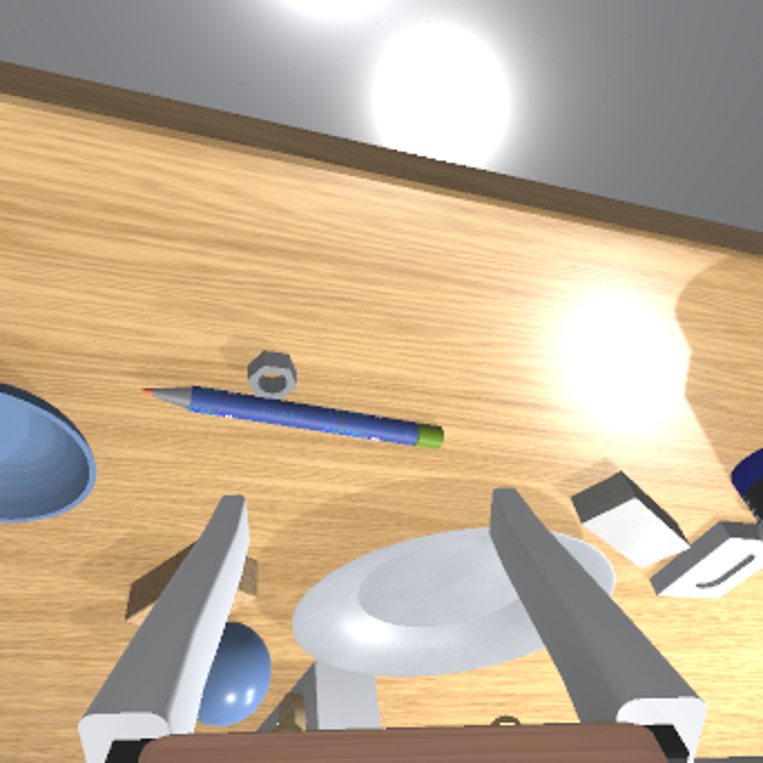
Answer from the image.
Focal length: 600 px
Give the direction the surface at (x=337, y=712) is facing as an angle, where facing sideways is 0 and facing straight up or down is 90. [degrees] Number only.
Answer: 0
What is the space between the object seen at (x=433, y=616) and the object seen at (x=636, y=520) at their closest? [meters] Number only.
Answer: 0.007
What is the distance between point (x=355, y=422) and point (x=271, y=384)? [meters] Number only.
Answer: 0.046
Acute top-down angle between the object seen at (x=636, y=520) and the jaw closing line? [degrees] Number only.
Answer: 47
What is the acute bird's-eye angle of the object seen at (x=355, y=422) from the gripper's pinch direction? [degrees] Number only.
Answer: 19
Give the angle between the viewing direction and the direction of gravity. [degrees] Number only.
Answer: 45
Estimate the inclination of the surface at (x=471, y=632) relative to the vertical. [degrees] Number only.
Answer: 70
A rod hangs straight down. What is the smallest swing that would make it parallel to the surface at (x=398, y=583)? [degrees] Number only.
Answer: 90
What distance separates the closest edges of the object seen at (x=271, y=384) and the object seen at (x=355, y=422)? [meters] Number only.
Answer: 0.006
